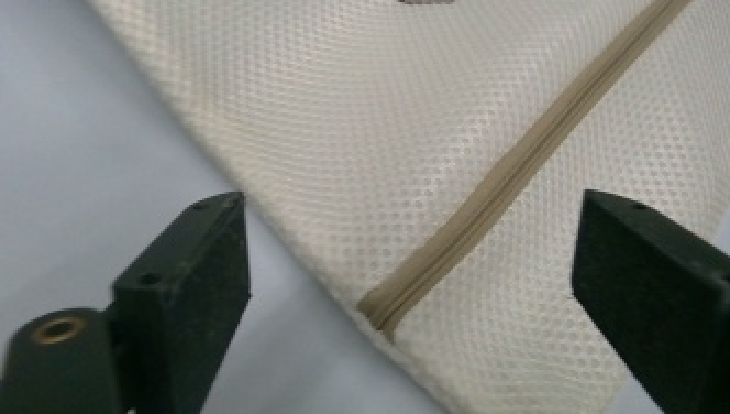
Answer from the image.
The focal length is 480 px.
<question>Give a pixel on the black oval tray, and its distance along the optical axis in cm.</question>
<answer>not in frame</answer>
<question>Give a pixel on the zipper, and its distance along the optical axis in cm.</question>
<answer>x=542, y=137, 19.0 cm</answer>
